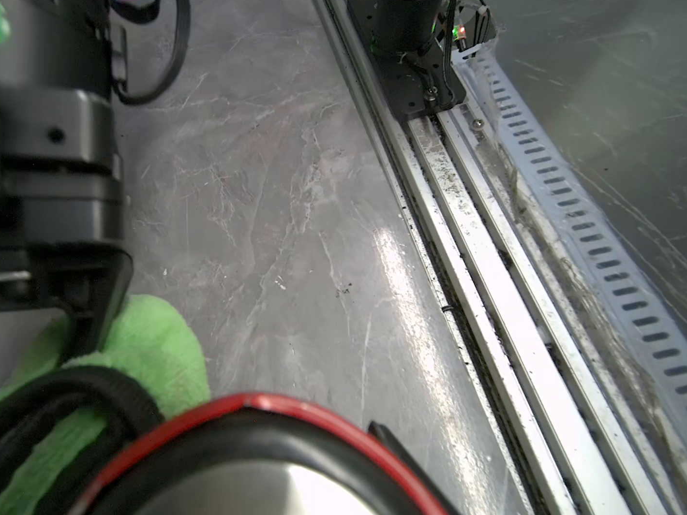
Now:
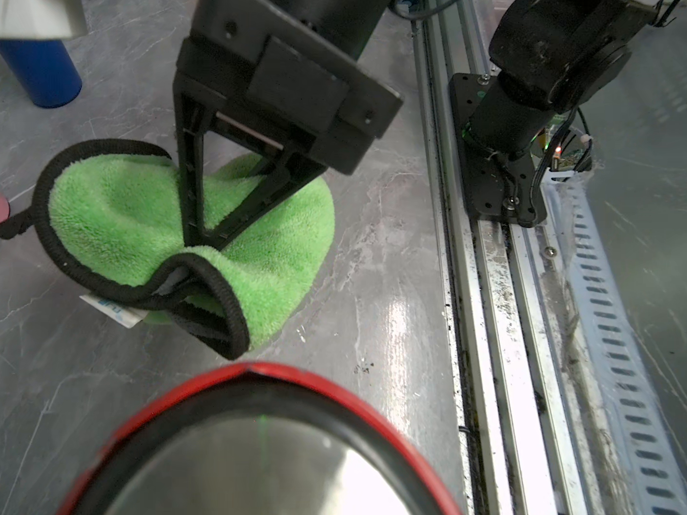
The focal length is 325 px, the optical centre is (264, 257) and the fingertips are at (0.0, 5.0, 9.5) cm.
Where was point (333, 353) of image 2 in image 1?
[313, 288]
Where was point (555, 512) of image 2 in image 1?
[542, 344]
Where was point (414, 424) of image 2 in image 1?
[401, 321]
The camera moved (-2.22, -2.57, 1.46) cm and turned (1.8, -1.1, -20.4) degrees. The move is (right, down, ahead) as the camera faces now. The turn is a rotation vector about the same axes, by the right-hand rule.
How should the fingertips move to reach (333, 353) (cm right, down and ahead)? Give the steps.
In image 1: (313, 288)
Lens distortion: small, but non-square pixels can throw off triangulation
Depth by eye ≈ 26.9 cm
Right of the camera ≈ 5.7 cm
Down from the camera ≈ 7.5 cm
Offset = (right, down, depth) - fingertips = (5.7, 7.5, 26.9) - (0.0, 5.0, 9.5) = (5.7, 2.5, 17.4) cm
Between the fingers? no
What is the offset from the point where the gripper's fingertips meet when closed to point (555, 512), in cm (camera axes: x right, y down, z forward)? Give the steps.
In image 1: (542, 344)
Lens distortion: small, but non-square pixels can throw off triangulation
Depth by eye ≈ 22.2 cm
Right of the camera ≈ 20.0 cm
Down from the camera ≈ 16.4 cm
Offset = (right, down, depth) - fingertips = (20.0, 16.4, 22.2) - (0.0, 5.0, 9.5) = (20.0, 11.4, 12.7) cm
Between the fingers? no
